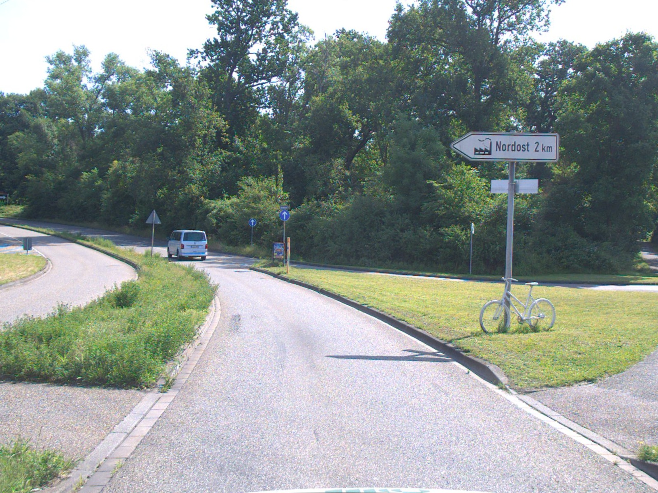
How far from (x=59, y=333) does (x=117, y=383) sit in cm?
243

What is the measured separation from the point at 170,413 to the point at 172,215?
6291cm

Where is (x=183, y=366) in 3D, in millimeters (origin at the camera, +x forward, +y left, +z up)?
(8702, 1897, -1493)

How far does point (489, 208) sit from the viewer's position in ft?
145

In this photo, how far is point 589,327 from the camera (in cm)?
1345

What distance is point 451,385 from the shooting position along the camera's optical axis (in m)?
8.31

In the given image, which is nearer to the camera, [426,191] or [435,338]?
[435,338]

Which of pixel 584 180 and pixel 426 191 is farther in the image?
pixel 584 180

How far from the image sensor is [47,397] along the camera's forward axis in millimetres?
6833

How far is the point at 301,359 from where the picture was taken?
10185 millimetres

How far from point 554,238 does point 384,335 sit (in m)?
33.0

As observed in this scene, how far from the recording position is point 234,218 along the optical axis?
58155mm

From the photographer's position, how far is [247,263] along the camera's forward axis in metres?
45.1

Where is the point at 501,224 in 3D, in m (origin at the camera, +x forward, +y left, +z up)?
(42.20, -11.04, 1.36)

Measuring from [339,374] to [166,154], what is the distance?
66622mm

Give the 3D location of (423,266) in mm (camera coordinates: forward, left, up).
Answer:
(42853, -6101, -1226)

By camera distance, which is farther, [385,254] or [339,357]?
[385,254]

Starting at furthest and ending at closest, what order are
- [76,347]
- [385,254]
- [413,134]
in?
[413,134]
[385,254]
[76,347]

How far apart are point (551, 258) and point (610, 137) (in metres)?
9.53

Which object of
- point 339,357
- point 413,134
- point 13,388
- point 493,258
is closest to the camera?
point 13,388

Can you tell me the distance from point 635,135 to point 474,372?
4070 cm

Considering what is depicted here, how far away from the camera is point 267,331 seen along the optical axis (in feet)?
44.7

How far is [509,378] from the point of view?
8.16 m
